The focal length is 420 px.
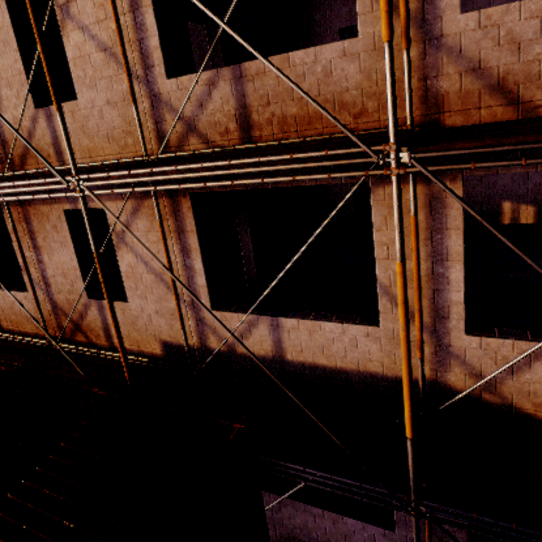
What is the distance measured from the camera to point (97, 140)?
7038 mm

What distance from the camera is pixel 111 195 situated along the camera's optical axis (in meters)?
7.42

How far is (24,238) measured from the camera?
8881mm

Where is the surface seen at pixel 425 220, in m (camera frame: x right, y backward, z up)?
(1.97, -5.59, 0.68)

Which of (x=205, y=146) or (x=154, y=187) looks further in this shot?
(x=205, y=146)

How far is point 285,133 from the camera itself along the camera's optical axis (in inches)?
227

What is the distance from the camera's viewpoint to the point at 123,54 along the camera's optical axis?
5879 millimetres

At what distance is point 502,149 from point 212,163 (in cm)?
267

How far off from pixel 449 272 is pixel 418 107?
7.11 feet

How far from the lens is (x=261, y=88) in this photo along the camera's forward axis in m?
5.61

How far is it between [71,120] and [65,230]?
7.60 feet

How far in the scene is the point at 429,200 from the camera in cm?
547

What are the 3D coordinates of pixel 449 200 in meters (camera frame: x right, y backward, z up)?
(2.21, -5.38, 0.90)

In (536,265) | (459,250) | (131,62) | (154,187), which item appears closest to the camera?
(536,265)

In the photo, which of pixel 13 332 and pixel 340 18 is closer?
pixel 13 332

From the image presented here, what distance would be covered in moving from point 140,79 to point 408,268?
16.3 feet

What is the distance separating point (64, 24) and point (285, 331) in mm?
6350

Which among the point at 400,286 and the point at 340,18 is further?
the point at 340,18

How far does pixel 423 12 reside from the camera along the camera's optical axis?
182 inches

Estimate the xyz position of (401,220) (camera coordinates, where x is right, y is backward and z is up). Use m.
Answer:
(1.19, -3.94, 0.48)

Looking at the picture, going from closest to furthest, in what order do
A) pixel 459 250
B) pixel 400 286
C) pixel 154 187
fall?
pixel 400 286, pixel 154 187, pixel 459 250

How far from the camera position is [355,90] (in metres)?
5.21

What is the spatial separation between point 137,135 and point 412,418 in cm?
566
